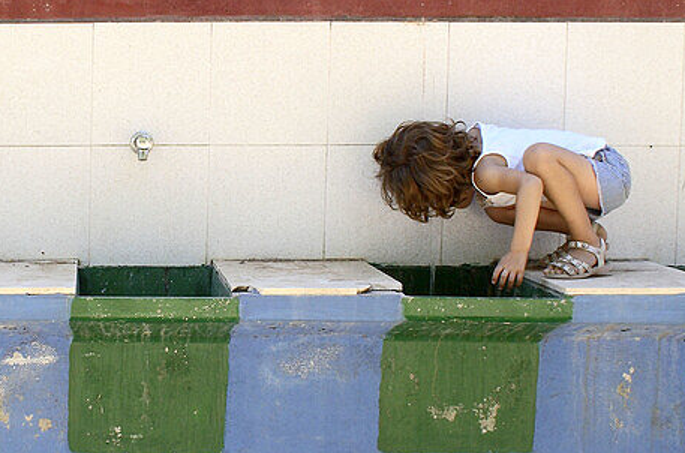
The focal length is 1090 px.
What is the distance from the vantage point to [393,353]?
362 centimetres

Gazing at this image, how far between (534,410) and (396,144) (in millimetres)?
1063

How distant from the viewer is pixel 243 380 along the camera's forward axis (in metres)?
3.56

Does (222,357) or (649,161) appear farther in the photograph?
(649,161)

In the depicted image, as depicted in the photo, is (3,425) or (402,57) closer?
(3,425)

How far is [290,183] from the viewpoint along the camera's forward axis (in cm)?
428

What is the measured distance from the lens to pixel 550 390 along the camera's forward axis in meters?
3.71

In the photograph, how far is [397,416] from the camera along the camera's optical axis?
3635 millimetres

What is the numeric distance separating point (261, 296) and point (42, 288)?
2.32ft

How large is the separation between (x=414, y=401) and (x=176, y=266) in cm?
113

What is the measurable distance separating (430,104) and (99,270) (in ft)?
4.76

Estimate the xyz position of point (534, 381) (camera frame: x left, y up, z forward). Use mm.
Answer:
(-619, -510, 3696)

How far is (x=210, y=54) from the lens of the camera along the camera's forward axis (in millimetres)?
4207

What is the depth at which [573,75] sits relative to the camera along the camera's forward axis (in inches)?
174

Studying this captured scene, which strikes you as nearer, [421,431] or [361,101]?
[421,431]

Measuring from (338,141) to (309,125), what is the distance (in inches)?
5.1

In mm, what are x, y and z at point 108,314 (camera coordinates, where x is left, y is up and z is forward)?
(745, -280, 3404)

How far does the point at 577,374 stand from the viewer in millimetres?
3723

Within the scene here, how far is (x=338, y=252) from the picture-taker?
171 inches

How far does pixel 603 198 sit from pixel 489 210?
1.34 feet

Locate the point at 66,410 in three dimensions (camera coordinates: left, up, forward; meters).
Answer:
(0.90, -0.60, 3.46)
